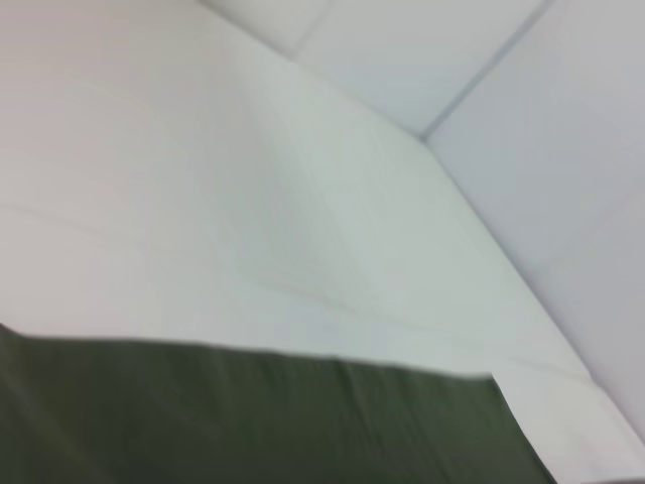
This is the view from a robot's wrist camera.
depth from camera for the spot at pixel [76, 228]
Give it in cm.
38.4 cm
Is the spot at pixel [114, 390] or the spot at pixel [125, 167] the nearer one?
the spot at pixel [114, 390]
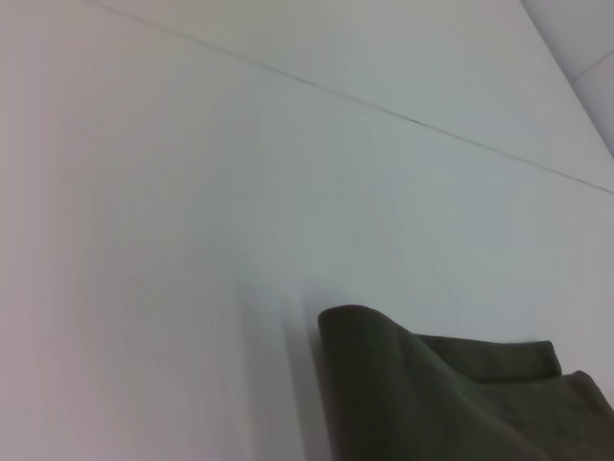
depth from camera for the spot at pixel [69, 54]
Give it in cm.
24.8 cm
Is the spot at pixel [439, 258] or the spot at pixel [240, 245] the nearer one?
the spot at pixel [240, 245]
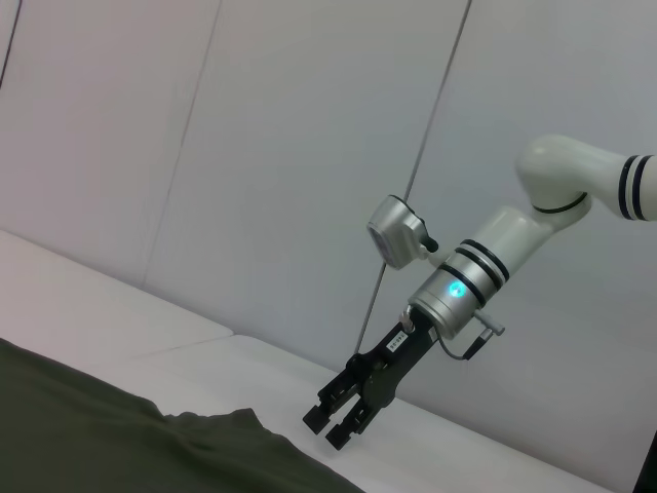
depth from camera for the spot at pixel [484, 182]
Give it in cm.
81.2 cm
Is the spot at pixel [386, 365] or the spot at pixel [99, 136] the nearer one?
the spot at pixel [386, 365]
